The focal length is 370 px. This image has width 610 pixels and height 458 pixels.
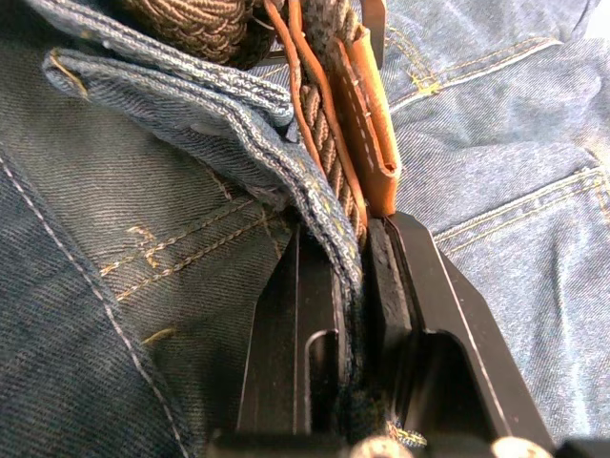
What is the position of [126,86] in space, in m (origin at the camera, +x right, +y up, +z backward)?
(-0.034, 0.026, -0.069)

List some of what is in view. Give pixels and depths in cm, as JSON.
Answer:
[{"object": "denim shorts", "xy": [143, 248], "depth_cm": 9.5}]

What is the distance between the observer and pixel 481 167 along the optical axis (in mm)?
149

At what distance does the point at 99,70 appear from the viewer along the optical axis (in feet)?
0.22

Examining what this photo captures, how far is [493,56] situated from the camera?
0.610 feet

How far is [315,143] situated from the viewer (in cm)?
8.1

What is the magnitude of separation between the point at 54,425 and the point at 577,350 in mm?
164

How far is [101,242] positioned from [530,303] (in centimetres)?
14.1

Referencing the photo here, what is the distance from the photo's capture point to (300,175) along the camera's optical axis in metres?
0.07

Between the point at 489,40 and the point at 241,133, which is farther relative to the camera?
the point at 489,40

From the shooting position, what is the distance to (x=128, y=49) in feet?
0.21

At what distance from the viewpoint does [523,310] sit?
133mm

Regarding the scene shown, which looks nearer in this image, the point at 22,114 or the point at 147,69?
the point at 147,69

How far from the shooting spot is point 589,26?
246mm

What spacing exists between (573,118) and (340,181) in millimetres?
181

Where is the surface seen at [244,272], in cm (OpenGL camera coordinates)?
(-1.7, -1.3, -10.3)

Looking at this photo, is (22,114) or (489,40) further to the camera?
(489,40)
